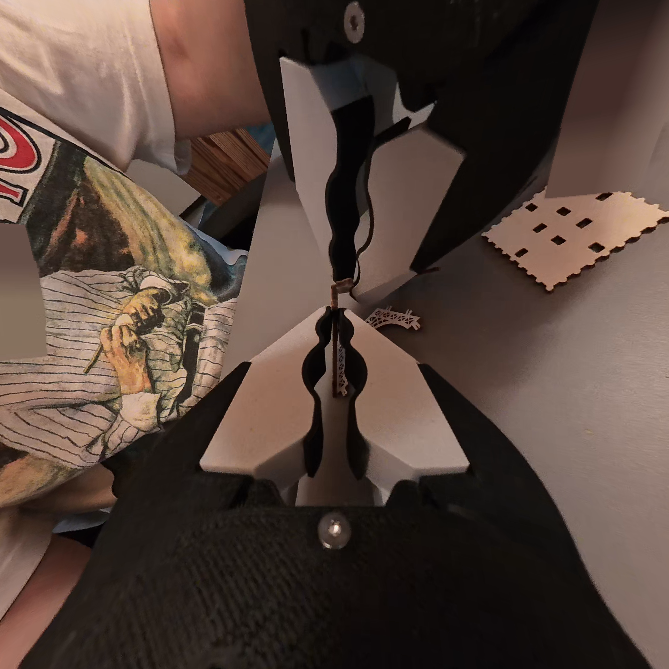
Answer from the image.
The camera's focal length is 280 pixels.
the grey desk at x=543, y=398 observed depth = 10.8 cm.
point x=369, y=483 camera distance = 13.5 cm.
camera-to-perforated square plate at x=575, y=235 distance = 12.0 cm.
